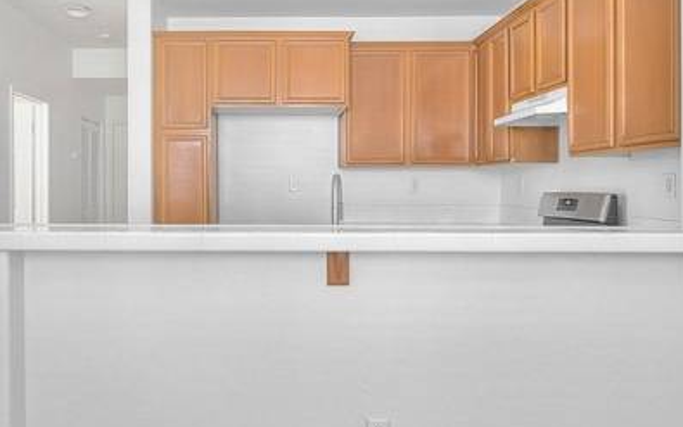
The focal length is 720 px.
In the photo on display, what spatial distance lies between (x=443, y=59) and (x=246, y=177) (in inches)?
64.9

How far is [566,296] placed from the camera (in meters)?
2.36

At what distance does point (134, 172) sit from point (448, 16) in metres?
2.58

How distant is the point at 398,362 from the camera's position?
7.65 ft

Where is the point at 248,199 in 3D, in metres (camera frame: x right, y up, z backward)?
(-0.71, 0.11, -5.36)

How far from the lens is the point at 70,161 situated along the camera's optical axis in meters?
6.25

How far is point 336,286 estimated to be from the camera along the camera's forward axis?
90.6 inches

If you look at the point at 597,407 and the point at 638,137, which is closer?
the point at 597,407

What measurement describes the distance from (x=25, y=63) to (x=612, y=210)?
4053 millimetres

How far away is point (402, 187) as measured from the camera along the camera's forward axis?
5.51m

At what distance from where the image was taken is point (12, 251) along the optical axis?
2105 millimetres

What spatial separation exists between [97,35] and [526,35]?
359 cm

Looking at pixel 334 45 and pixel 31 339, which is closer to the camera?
pixel 31 339

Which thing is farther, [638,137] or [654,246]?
[638,137]

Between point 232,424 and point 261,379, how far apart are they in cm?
17

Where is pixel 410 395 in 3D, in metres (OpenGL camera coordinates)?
(0.21, -0.57, -2.34)

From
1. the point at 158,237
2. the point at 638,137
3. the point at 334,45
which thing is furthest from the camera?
the point at 334,45

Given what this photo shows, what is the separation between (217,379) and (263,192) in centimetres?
317

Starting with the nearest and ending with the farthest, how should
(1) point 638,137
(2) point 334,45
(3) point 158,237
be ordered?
(3) point 158,237 < (1) point 638,137 < (2) point 334,45

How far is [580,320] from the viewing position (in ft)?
7.75

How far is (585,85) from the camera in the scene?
11.1 ft

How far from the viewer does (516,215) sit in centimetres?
527

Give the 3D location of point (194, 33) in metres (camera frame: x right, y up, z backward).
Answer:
(-0.99, 1.21, -4.73)
